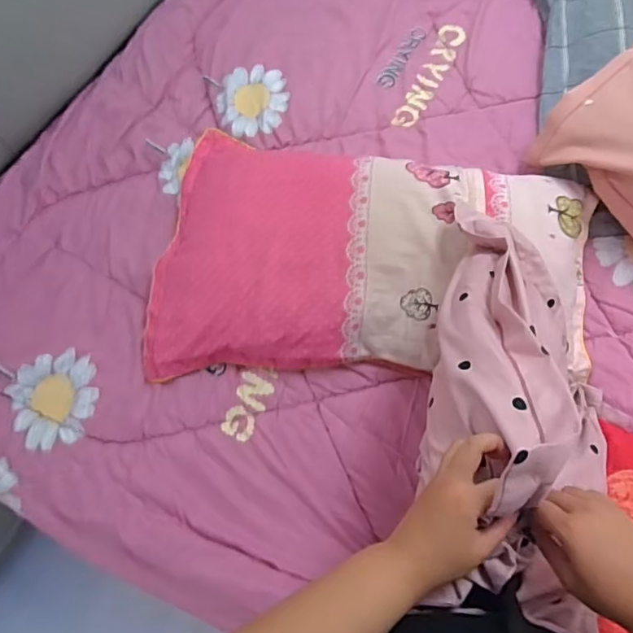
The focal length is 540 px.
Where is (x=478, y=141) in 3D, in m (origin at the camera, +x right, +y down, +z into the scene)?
(0.287, -0.308, 0.896)

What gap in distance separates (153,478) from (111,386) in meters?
0.155

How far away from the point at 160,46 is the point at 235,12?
0.157 m

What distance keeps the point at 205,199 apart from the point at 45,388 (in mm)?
363

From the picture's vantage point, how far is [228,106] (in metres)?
0.982

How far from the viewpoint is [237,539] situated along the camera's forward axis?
31.02 inches

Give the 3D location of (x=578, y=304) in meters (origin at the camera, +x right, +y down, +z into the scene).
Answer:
(0.395, -0.017, 0.767)

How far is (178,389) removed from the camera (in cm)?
85.6

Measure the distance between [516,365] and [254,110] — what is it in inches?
27.22

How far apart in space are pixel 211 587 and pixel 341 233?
1.665 ft

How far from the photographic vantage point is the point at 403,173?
78.4 cm

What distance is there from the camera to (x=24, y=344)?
922 millimetres

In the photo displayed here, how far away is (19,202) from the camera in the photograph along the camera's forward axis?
98.0 centimetres

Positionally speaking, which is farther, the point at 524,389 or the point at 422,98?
the point at 422,98

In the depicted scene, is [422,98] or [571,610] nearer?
[571,610]

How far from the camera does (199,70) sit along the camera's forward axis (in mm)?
1015

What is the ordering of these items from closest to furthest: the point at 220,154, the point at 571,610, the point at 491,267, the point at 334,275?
the point at 571,610 → the point at 491,267 → the point at 334,275 → the point at 220,154

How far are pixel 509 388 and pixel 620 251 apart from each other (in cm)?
46.6

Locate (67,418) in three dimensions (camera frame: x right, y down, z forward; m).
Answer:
(-0.354, 0.143, 0.871)

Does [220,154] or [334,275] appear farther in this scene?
[220,154]

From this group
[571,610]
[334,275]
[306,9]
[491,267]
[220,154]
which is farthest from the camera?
[306,9]

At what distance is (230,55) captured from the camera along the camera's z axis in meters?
1.016

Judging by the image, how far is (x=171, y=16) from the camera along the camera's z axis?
3.432 feet
